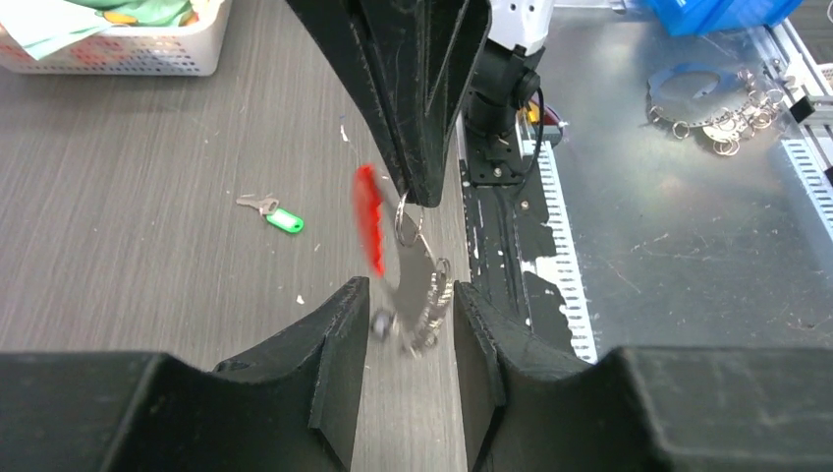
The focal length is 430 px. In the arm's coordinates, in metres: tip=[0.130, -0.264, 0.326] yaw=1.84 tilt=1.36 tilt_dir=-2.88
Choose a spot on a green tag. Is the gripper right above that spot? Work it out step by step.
Green tag: pixel (282, 218)
Where the gripper would land: (407, 401)
Gap right in the image ≈ -0.151 m
Gap up in the image ≈ 0.202 m
Image right, in the arm's axes = (cos(yaw), sin(yaw)) = (cos(1.84), sin(1.84)) = (-0.266, 0.964)
Image up, in the arm's axes = (-sin(yaw), cos(yaw)) = (-0.964, -0.266)
Move = gap right × image right + gap up × image up = -0.151 × (-0.266, 0.964) + 0.202 × (-0.964, -0.266) = (-0.155, -0.199) m
Goal = tip + move = (0.130, -0.264) + (-0.155, -0.199) = (-0.025, -0.463) m
Distance to move = √((-0.155)² + (-0.199)²) = 0.252 m
Lined up (within 0.02 m)? 0.252 ≥ 0.02, so no
